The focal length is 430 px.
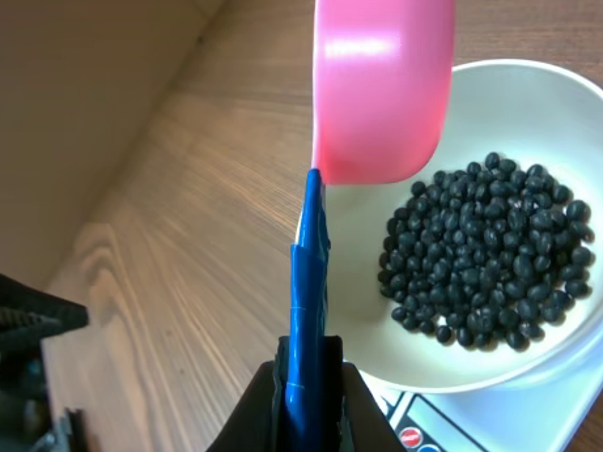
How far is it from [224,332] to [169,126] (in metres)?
0.469

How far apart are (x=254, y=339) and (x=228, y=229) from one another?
0.150 meters

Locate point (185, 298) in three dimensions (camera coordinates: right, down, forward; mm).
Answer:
(-136, 85, 500)

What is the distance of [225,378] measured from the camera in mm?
399

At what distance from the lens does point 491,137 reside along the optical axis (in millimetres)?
246

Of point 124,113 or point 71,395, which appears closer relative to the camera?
point 71,395

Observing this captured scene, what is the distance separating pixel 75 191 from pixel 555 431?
0.864m

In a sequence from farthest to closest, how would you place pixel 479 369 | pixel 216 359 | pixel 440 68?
pixel 216 359 > pixel 479 369 > pixel 440 68

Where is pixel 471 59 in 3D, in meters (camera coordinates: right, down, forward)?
(0.144, -0.141, 0.354)

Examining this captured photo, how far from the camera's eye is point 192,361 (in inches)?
17.40

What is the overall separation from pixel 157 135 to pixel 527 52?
2.100 feet

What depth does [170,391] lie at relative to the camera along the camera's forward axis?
44.7 centimetres

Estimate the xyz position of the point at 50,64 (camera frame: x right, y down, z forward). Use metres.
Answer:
(-0.433, -0.279, 0.736)

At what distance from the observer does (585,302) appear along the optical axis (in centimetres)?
19.2

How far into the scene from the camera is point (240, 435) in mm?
63

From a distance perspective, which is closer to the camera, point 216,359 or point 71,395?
point 216,359

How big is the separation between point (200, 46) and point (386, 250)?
70.4cm

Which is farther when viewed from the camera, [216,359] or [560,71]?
[216,359]

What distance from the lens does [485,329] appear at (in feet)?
0.692

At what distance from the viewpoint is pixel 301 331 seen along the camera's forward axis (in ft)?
0.258

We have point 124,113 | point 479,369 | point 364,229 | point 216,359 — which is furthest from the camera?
point 124,113

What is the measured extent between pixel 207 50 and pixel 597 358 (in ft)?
2.551

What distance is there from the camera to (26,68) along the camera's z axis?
720mm
